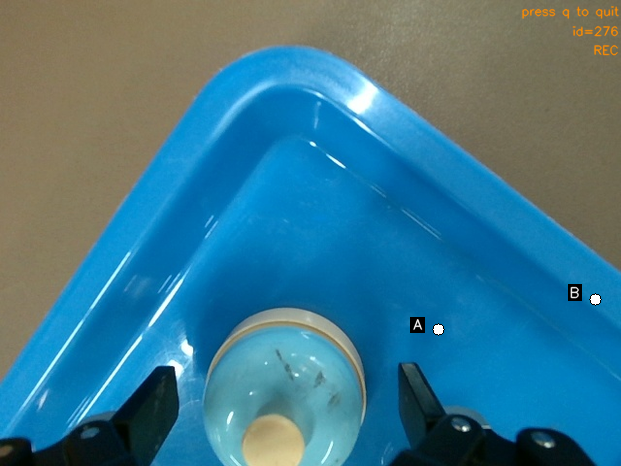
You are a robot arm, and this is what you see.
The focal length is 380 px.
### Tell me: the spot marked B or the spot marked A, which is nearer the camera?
spot marked B

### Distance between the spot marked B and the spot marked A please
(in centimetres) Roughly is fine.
6

